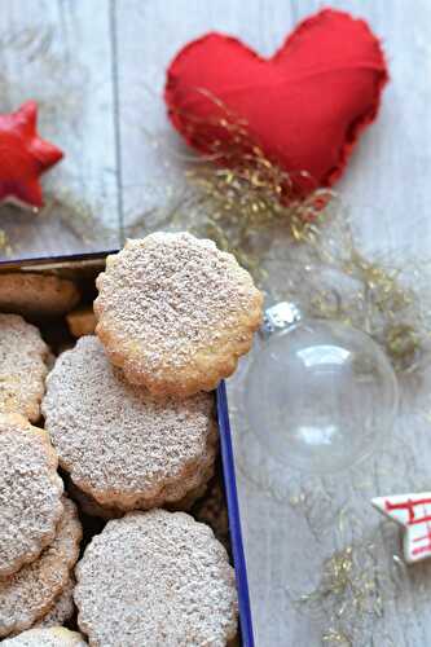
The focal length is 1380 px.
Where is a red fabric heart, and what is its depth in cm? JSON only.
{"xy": [284, 92], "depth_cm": 54.2}
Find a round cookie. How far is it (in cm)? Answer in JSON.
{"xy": [124, 432], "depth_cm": 46.1}
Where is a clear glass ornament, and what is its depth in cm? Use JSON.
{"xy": [315, 392], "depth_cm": 50.4}
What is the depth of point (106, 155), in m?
0.57
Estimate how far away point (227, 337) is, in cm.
45.8
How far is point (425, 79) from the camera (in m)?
0.57
